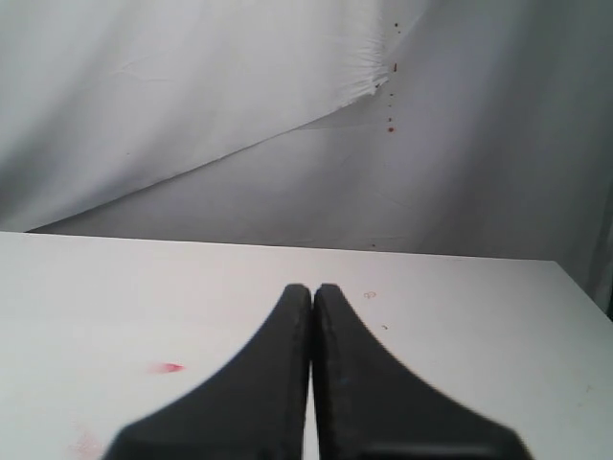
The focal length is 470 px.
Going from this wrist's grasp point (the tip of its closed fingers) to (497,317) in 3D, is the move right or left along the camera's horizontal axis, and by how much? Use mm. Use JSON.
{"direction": "right", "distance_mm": 220}

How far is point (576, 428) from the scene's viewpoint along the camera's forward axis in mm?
394

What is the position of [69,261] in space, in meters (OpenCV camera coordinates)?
(-0.320, 0.071, 0.646)

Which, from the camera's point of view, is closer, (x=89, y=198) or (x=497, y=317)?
(x=497, y=317)

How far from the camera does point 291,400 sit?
0.07 metres

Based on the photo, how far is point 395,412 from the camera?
6.1 cm

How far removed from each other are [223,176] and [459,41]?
1.258 feet

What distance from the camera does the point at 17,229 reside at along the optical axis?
0.74 meters

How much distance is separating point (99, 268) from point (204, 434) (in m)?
0.63

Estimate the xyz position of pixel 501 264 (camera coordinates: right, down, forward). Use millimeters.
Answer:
(279, 80, 675)

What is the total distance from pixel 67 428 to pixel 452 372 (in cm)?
33.9

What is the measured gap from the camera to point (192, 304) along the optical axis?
554mm

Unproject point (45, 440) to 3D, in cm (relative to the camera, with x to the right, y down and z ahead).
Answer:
(-19.9, 17.8, 36.5)

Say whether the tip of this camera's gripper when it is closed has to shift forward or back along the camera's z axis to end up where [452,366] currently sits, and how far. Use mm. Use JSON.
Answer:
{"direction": "forward", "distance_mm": 343}

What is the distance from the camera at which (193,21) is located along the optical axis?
0.62 metres

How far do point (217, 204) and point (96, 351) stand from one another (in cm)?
31.1

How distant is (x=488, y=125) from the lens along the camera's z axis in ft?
2.25

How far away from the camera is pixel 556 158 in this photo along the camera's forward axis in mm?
703

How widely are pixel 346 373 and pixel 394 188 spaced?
2.183ft

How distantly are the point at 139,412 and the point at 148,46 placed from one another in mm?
457

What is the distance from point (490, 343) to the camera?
50.0cm

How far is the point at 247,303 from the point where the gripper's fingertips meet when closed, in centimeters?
45.0

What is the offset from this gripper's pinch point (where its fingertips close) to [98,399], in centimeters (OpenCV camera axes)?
(-17.9, 12.9, 28.8)

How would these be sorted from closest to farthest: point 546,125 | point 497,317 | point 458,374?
point 458,374
point 497,317
point 546,125

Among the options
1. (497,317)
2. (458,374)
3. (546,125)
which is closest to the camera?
(458,374)

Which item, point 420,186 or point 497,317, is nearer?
point 497,317

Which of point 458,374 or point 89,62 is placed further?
point 89,62
